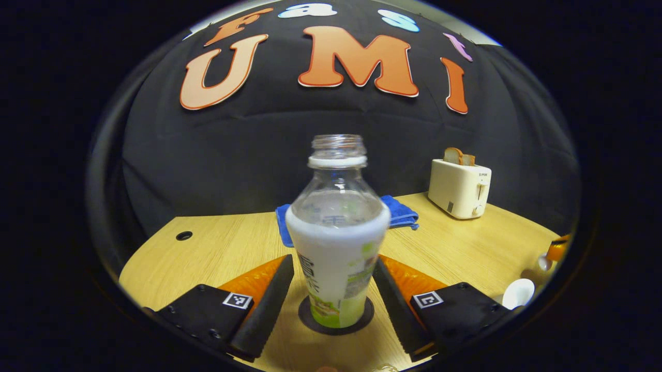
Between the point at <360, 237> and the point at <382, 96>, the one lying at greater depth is the point at <382, 96>.
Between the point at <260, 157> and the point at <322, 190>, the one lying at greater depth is the point at <260, 157>.
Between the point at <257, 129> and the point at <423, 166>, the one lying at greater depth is the point at <423, 166>.
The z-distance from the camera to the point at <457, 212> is 0.349 meters.
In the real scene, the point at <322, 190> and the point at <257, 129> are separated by 0.386 meters, point to point.
